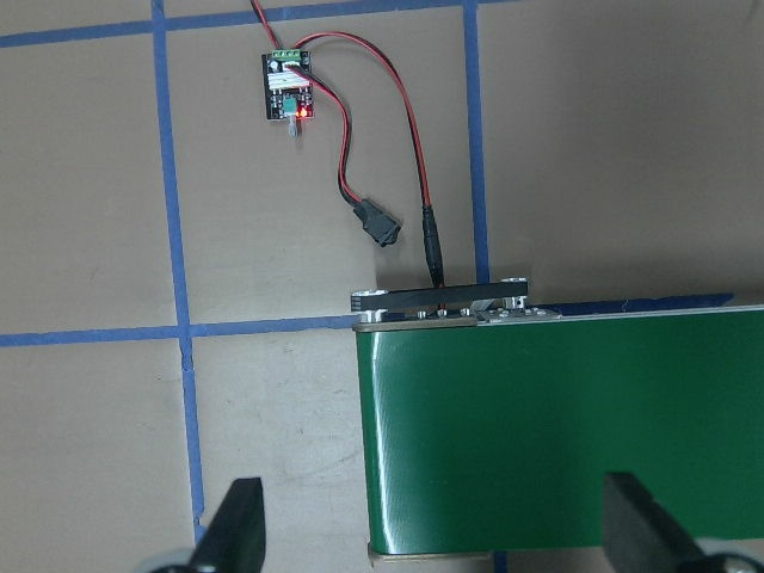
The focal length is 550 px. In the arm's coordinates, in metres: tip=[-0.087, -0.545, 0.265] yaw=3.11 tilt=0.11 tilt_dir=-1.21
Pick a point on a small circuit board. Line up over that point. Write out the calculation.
Small circuit board: at (288, 90)
Going straight down, the gripper lands at: (420, 372)
Error right in the image ~ -0.095 m
Error up in the image ~ 0.204 m
Image right, in the arm's axes = (cos(yaw), sin(yaw)) = (cos(3.11), sin(3.11)) = (-1.000, 0.032)
Image up, in the arm's axes = (-sin(yaw), cos(yaw)) = (-0.032, -1.000)
Move = error right * image right + error up * image up = -0.095 * (-1.000, 0.032) + 0.204 * (-0.032, -1.000) = (0.088, -0.207) m
New position = tip + move = (-0.087, -0.545) + (0.088, -0.207) = (0.001, -0.752) m
Distance to move = sqrt(0.088**2 + (-0.207)**2) = 0.225 m
Lined up to begin with (within 0.02 m)? 0.225 >= 0.02, so no
